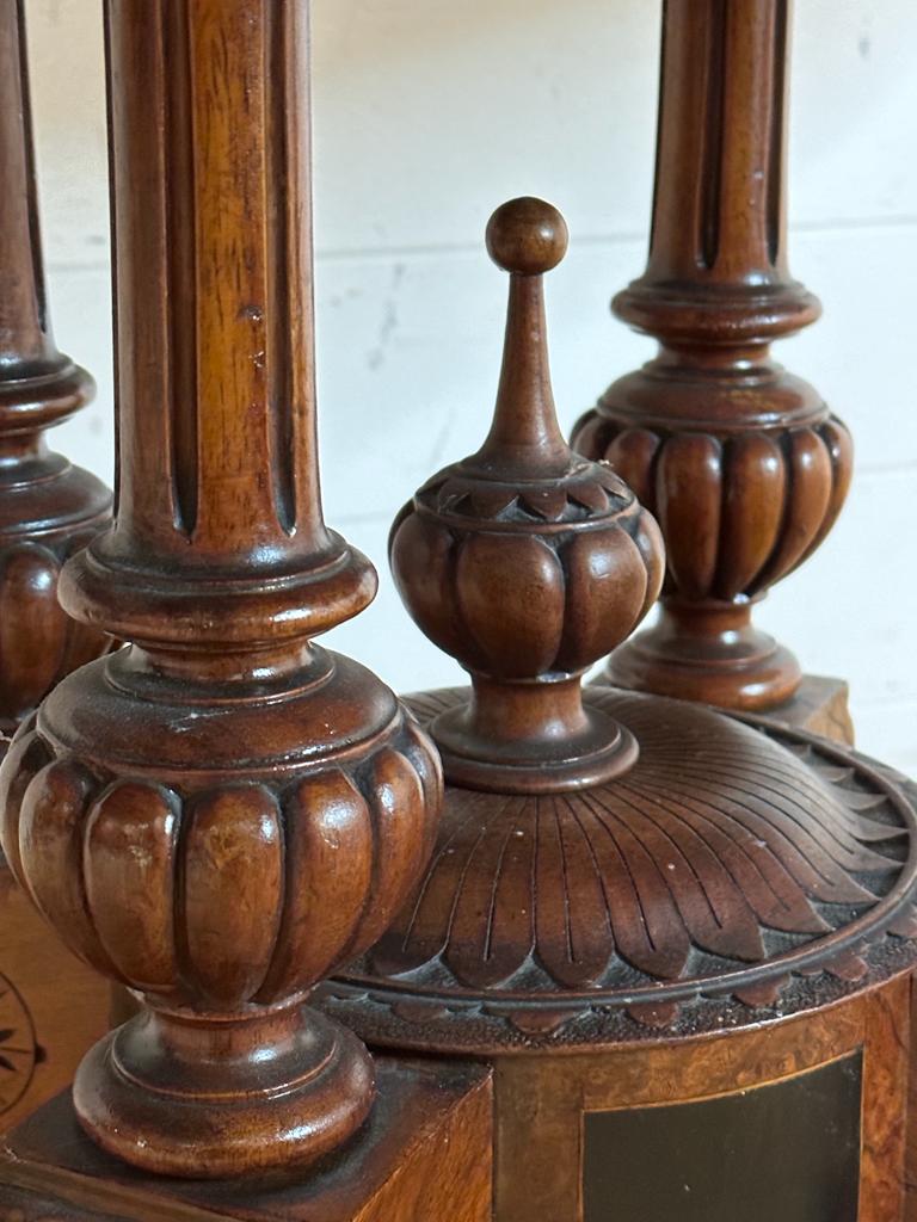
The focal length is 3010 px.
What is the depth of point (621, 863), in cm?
82.6
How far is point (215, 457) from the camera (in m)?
0.70
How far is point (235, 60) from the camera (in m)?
0.68
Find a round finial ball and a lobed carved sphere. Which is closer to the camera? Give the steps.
Round finial ball: at (527, 236), depth ≈ 82.7 cm
Lobed carved sphere: at (730, 495), depth ≈ 102.0 cm
Depths: 82.7 < 102.0
Answer: round finial ball
